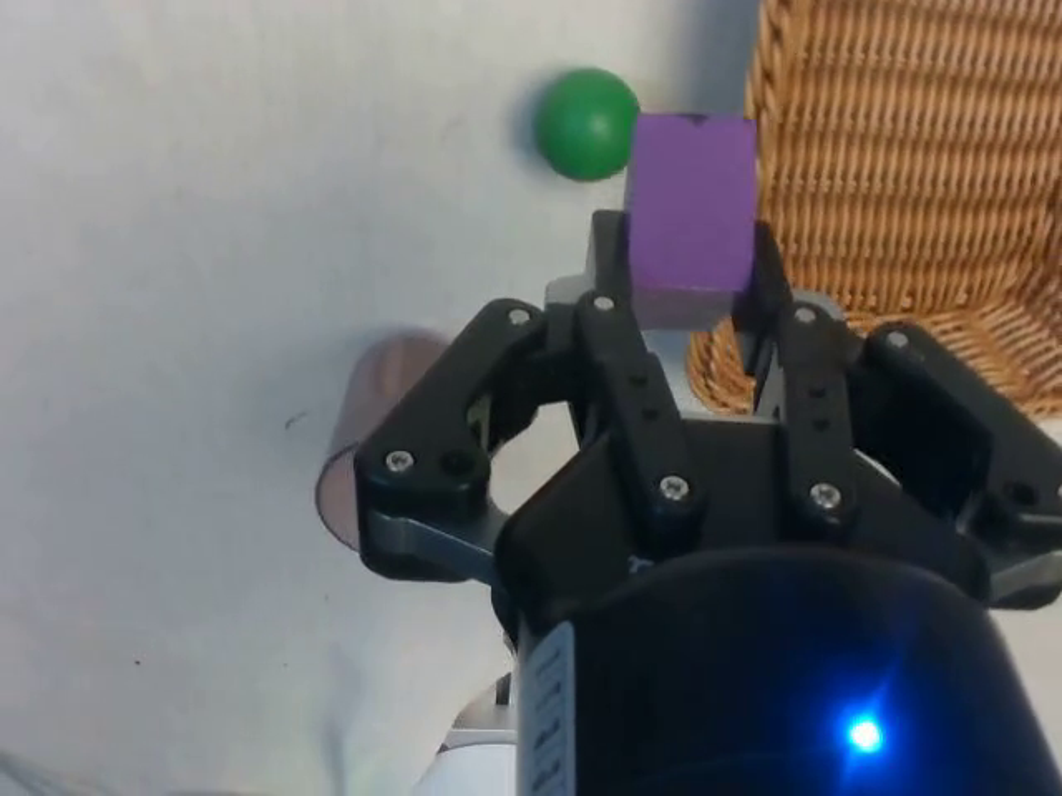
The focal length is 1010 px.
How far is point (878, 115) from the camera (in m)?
0.414
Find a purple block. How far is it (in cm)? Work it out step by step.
Pixel: (691, 189)
Opposite edges: (629, 221), (754, 221)
Size in the image = 754 - 629 = 125 px
Real size: about 2.6 cm
Distance from the camera = focal length * real size / size in the image = 1010 * 2.6 / 125 = 21.0 cm
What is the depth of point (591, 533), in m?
0.139
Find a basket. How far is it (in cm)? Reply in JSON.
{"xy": [908, 115], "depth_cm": 41.5}
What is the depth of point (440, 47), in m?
0.412
